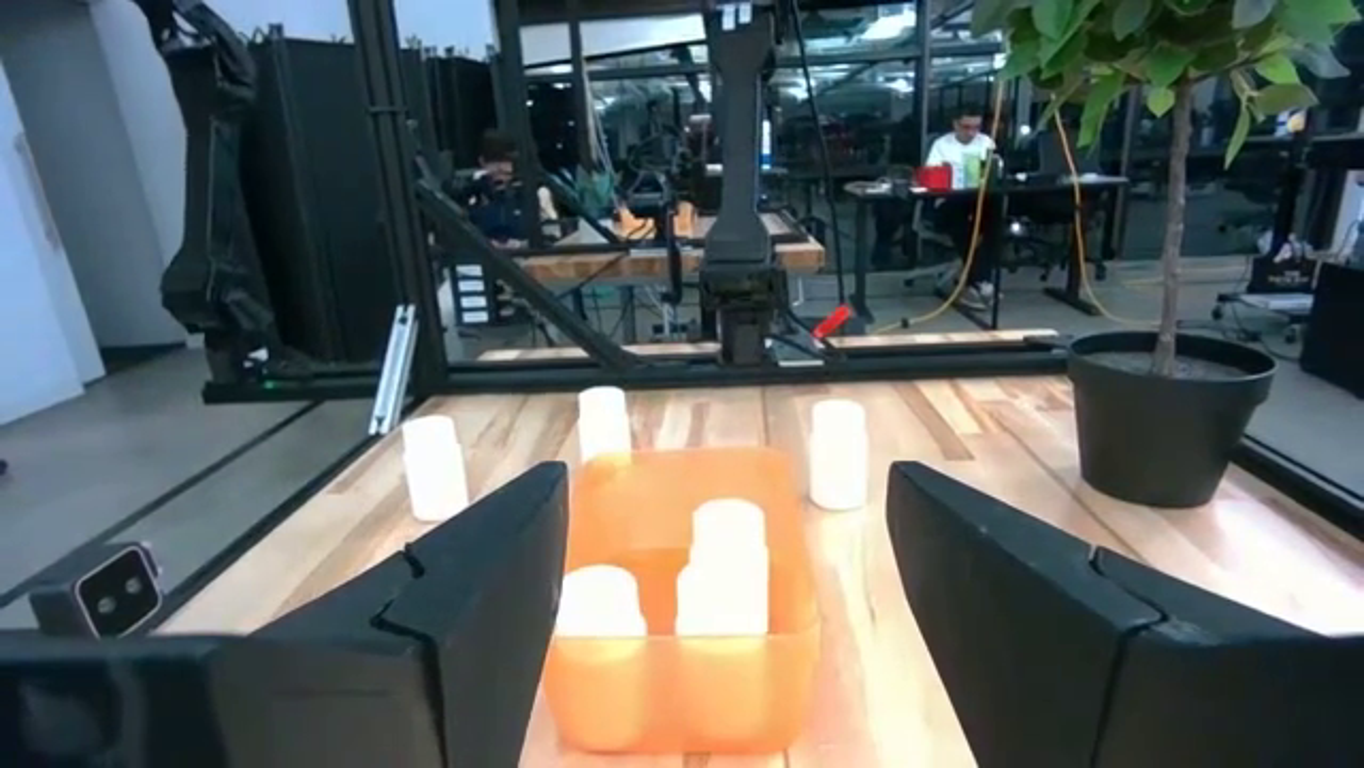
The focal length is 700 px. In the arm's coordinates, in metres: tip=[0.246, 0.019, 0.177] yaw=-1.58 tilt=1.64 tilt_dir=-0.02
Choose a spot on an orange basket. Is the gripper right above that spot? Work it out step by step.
Orange basket: at (655, 694)
Spot straight below the gripper: below the image
Offset right in the image ≈ -0.034 m
Offset up in the image ≈ 0.139 m
Image right, in the arm's axes = (cos(yaw), sin(yaw)) = (cos(-1.58), sin(-1.58)) = (-0.009, -1.000)
Image up, in the arm's axes = (-sin(yaw), cos(yaw)) = (1.000, -0.009)
Move = offset right × image right + offset up × image up = -0.034 × (-0.009, -1.000) + 0.139 × (1.000, -0.009) = (0.139, 0.033) m
Target = tip + move = (0.246, 0.019) + (0.139, 0.033) = (0.385, 0.052) m
Length of the move = √(0.139² + 0.033²) = 0.143 m
Lined up (within 0.02 m)? 0.143 ≥ 0.02, so no
